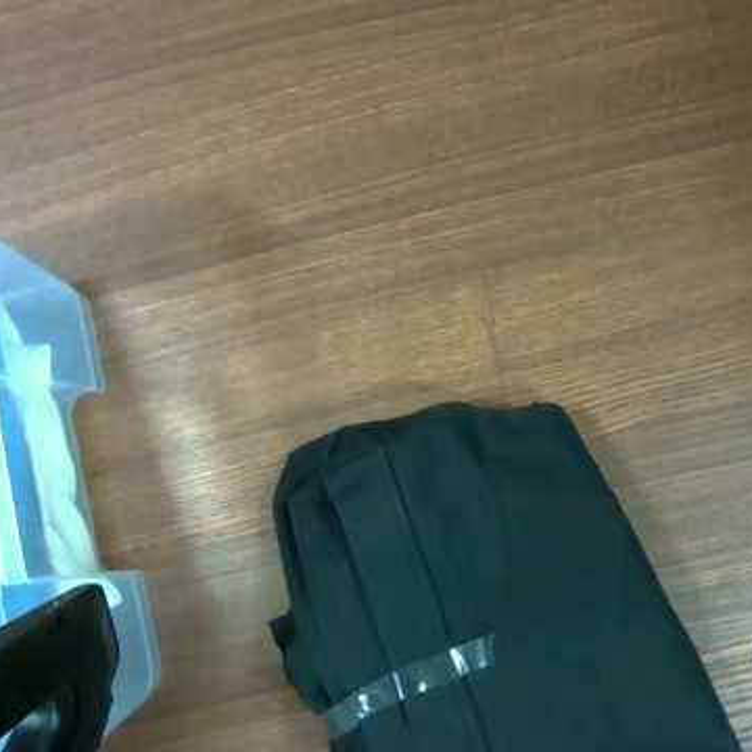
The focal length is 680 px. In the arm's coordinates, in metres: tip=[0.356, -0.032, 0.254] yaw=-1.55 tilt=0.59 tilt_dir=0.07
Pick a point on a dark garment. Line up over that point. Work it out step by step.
Dark garment: at (454, 531)
Going straight down, the gripper lands at: (474, 525)
Gap right in the picture ≈ -0.009 m
Gap up in the picture ≈ -0.003 m
Picture right, in the arm's axes = (cos(yaw), sin(yaw)) = (cos(-1.55), sin(-1.55)) = (0.021, -1.000)
Picture up, in the arm's axes = (-sin(yaw), cos(yaw)) = (1.000, 0.021)
Move = gap right × picture right + gap up × picture up = -0.009 × (0.021, -1.000) + (-0.003) × (1.000, 0.021) = (-0.003, 0.009) m
Goal = tip + move = (0.356, -0.032) + (-0.003, 0.009) = (0.353, -0.023) m
Length of the move = √((-0.003)² + 0.009²) = 0.009 m
Already lined up (within 0.02 m)? 0.009 < 0.02, so yes
